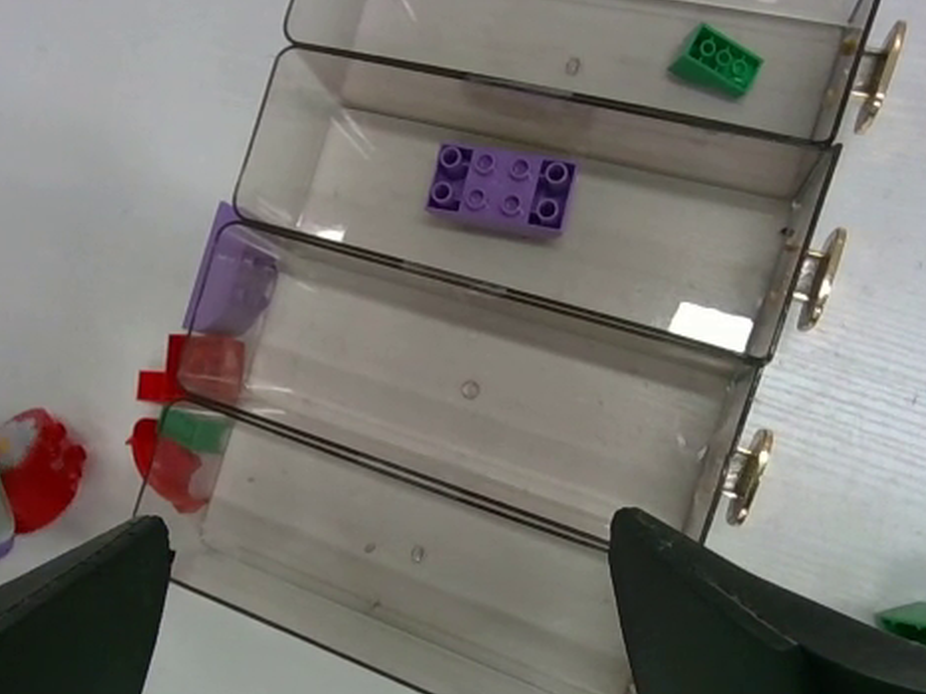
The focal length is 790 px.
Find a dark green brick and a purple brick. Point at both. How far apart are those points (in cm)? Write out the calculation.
Dark green brick: pixel (714, 58), depth ≈ 33.3 cm
Purple brick: pixel (503, 189), depth ≈ 34.8 cm
Offset in the image plane ≈ 10.3 cm
Depth offset = 34.8 - 33.3 = 1.5 cm
Distance = √(offset in the image plane² + depth offset²) = √(10.3² + 1.5²) = 10.4 cm
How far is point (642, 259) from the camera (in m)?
0.35
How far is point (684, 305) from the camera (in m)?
0.34
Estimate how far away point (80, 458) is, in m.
0.41
